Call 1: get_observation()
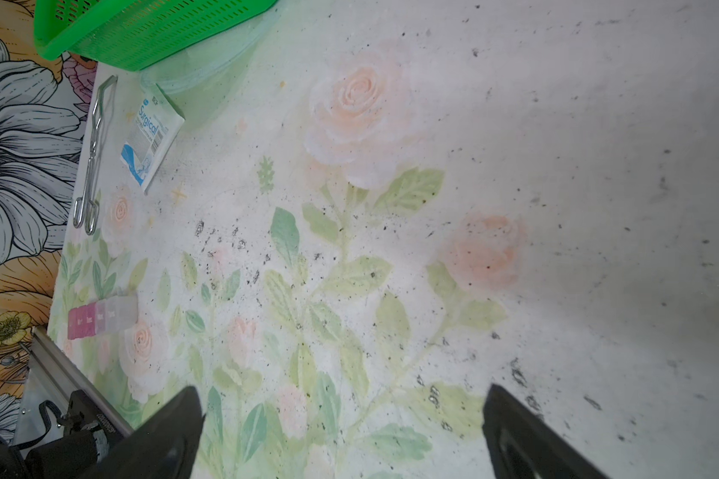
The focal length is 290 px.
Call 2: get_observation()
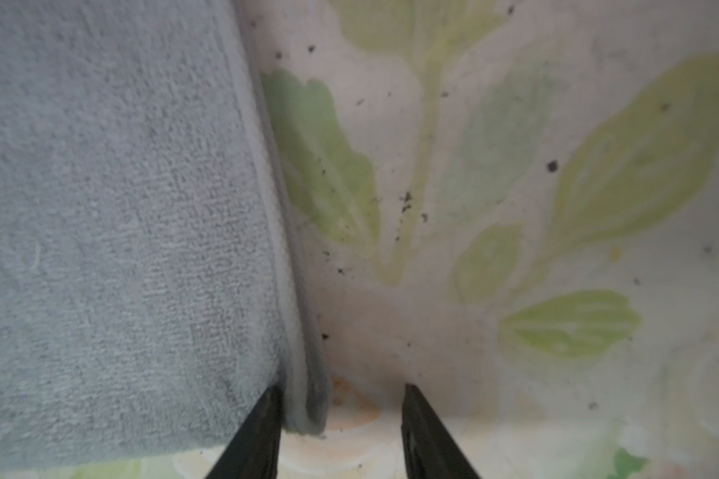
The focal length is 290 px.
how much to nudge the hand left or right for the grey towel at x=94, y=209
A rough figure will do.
Estimate: 6cm to the left.
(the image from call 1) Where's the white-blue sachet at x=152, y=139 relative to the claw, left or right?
Left, no doubt.
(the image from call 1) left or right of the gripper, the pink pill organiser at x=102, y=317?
That's left.
